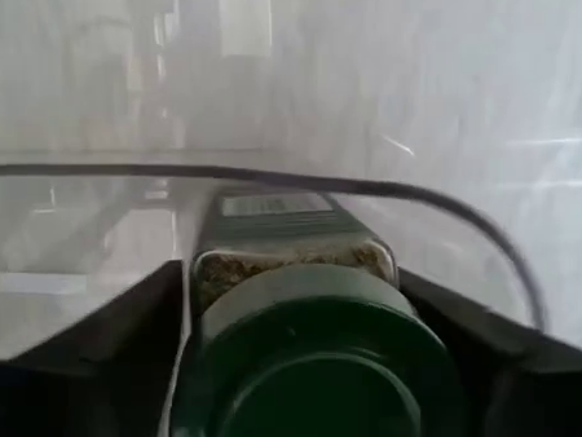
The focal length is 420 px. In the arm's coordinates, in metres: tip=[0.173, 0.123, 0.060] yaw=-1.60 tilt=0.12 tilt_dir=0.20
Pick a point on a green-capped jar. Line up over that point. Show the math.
Green-capped jar: at (305, 314)
Going straight down, the gripper lands at: (281, 277)
Error right in the picture ~ 0.001 m
Error up in the picture ~ 0.012 m (as if seen from straight overhead; perspective puts the point's pixel below the landing spot)
Picture right, in the arm's axes = (cos(yaw), sin(yaw)) = (cos(-1.60), sin(-1.60)) = (-0.029, -1.000)
Picture up, in the arm's axes = (-sin(yaw), cos(yaw)) = (1.000, -0.029)
Move = error right * picture right + error up * picture up = 0.001 * (-0.029, -1.000) + 0.012 * (1.000, -0.029) = (0.012, -0.001) m
New position = tip + move = (0.173, 0.123) + (0.012, -0.001) = (0.185, 0.122) m
Length of the move = sqrt(0.012**2 + (-0.001)**2) = 0.012 m
Lined up already (within 0.02 m)? 0.012 < 0.02, so yes
